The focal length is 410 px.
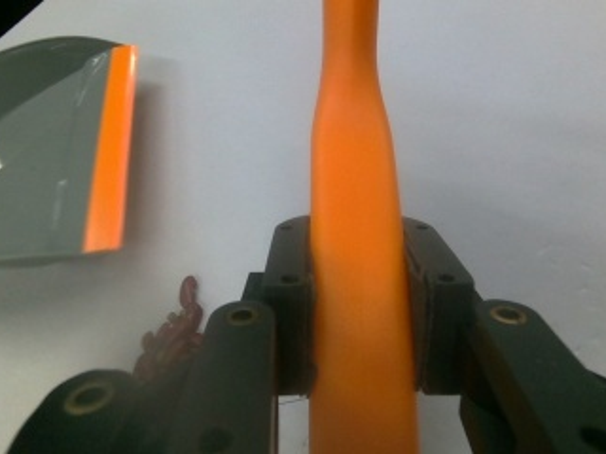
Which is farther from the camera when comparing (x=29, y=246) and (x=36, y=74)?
(x=36, y=74)

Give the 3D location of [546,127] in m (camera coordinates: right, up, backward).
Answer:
(0.118, 0.048, -0.194)

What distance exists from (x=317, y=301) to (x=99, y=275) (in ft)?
0.627

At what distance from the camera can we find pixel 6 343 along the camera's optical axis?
0.759 feet

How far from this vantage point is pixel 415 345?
0.263 feet

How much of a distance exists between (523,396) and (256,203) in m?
0.185

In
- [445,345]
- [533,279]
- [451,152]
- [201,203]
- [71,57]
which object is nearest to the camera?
[445,345]

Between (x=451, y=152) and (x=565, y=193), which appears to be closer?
(x=565, y=193)

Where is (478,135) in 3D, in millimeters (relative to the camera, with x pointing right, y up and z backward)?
(89, 46, -204)

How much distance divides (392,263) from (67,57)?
32.7 cm

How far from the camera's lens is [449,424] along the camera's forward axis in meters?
0.145

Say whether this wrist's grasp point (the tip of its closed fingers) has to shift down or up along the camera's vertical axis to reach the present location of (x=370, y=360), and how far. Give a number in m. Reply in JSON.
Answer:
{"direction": "down", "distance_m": 0.017}

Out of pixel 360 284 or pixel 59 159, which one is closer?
pixel 360 284

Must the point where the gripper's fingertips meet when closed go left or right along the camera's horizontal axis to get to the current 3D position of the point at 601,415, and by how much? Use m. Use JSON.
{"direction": "right", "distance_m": 0.023}

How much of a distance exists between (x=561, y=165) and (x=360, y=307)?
0.153 meters

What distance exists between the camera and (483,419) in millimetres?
66

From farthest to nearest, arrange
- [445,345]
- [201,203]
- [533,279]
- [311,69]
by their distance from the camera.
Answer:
[311,69] > [201,203] > [533,279] > [445,345]

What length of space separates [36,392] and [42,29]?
1.258ft

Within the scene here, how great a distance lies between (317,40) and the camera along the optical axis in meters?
0.281

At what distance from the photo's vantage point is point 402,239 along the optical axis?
91 millimetres

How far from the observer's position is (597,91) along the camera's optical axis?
19.6cm

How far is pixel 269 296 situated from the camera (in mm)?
76

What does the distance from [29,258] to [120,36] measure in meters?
0.224

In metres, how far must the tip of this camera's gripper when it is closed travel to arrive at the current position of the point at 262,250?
0.102

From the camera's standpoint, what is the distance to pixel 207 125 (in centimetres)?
27.1

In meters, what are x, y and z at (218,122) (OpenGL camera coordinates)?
(-0.055, 0.069, -0.270)

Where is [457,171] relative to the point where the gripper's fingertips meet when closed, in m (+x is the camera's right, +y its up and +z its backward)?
(0.063, 0.036, -0.086)
